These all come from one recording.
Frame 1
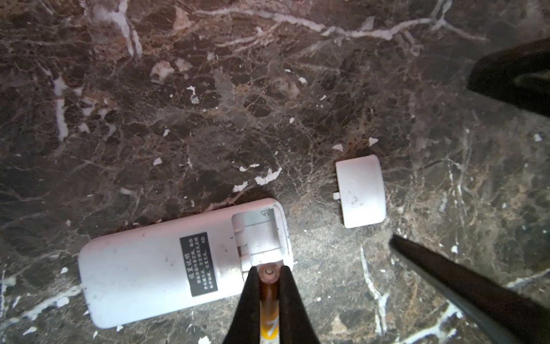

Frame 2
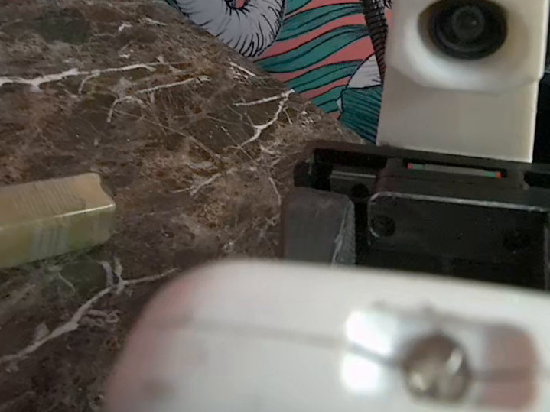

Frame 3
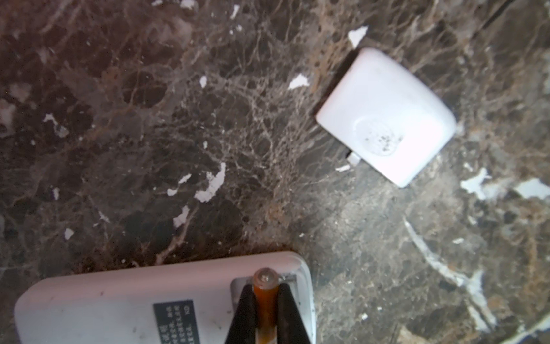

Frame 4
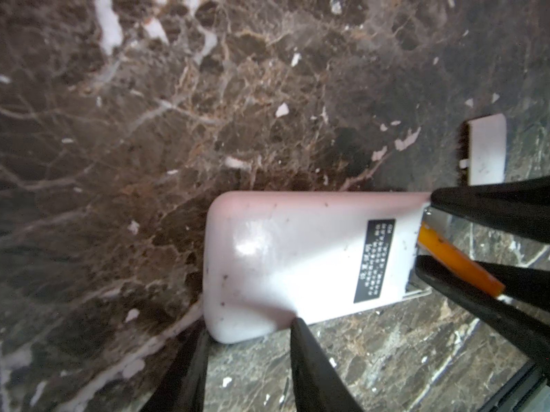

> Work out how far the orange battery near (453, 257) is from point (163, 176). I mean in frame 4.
137 mm
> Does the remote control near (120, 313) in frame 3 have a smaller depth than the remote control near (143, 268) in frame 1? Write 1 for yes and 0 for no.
1
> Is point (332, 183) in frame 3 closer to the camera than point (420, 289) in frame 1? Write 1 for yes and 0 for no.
1
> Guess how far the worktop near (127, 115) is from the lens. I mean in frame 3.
98 mm
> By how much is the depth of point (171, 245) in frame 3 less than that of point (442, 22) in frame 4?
25 mm
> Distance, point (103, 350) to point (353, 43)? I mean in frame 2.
521 mm
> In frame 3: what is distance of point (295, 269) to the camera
101 mm
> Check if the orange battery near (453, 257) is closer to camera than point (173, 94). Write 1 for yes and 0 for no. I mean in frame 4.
0
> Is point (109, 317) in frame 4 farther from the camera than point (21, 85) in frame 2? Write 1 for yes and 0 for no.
0
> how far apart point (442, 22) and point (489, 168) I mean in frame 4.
92 mm
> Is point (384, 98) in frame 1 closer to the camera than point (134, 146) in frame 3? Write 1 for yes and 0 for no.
0
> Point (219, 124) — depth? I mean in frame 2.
648 mm
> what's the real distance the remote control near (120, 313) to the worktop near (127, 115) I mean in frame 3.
83 mm
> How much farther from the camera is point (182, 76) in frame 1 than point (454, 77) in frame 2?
24 mm
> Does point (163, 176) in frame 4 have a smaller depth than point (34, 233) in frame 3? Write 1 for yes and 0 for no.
1
